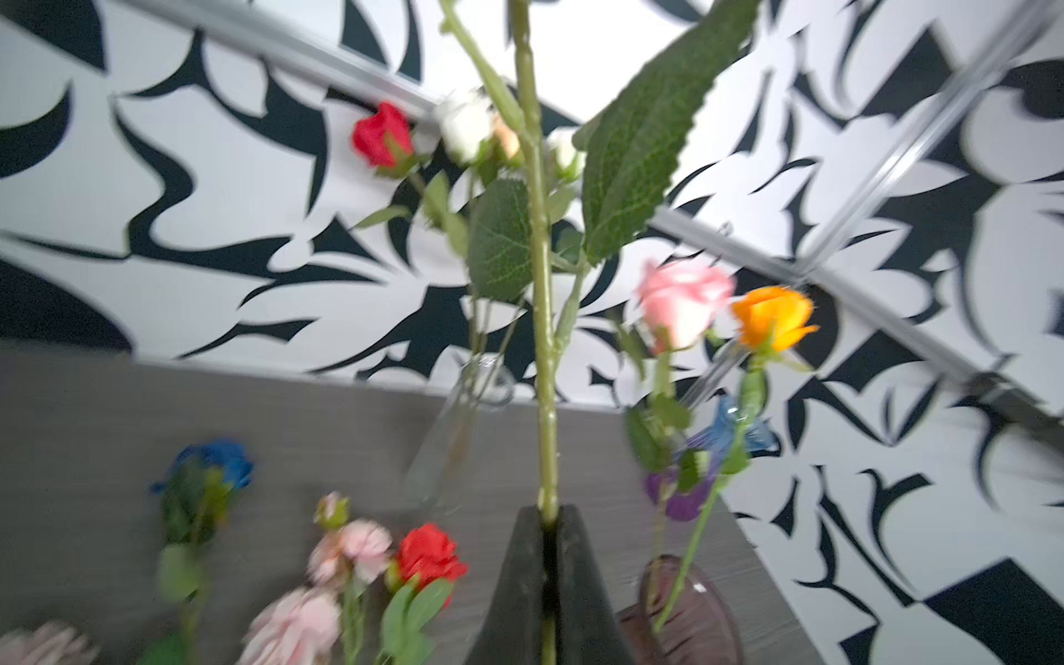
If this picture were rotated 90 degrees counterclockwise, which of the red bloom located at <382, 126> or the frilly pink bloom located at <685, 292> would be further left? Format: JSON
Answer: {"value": "the red bloom"}
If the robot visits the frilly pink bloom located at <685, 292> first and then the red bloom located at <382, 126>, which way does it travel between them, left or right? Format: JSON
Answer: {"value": "left"}
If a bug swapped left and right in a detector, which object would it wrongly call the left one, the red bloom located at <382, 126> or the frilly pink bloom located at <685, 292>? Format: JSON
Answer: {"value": "the frilly pink bloom"}
